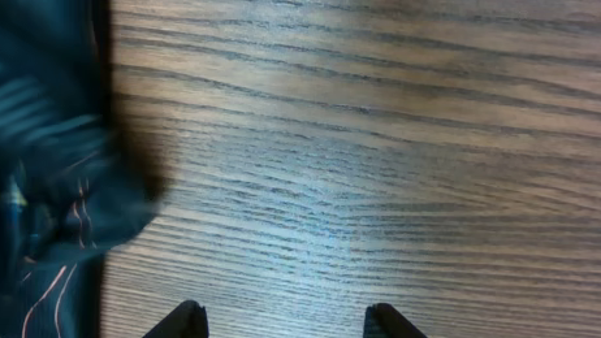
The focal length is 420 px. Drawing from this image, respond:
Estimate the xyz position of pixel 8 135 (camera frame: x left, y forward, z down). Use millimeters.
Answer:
(100, 139, -11)

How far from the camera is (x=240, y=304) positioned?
0.560 feet

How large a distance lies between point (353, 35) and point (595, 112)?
0.072m

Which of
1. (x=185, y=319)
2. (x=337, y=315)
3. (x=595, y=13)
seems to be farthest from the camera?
(x=337, y=315)

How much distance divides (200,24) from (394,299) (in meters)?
0.118

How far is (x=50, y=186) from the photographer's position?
0.148 metres

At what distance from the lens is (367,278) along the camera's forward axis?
0.515 ft

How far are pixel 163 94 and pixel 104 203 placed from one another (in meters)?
0.048

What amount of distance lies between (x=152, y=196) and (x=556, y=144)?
0.133 m

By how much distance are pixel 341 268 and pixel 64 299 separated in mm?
118

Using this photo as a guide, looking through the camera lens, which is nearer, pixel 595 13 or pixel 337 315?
pixel 595 13

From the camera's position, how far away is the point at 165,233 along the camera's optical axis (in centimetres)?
16.0

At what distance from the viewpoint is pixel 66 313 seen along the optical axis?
17.7 centimetres

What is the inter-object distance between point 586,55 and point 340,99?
67 mm

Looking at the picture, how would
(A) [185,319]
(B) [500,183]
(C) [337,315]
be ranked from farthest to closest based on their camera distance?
1. (C) [337,315]
2. (B) [500,183]
3. (A) [185,319]

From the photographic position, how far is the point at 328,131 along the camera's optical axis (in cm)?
13.3

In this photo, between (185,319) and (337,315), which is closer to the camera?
(185,319)

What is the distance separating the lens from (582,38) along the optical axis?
113mm

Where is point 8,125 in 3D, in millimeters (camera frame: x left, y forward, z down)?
(98, 137, -15)

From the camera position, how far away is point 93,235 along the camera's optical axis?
15.5 cm

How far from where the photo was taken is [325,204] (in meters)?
0.145

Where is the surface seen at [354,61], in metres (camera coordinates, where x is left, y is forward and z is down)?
(-0.016, 0.123, -0.031)

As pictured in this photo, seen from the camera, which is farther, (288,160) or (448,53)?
(288,160)
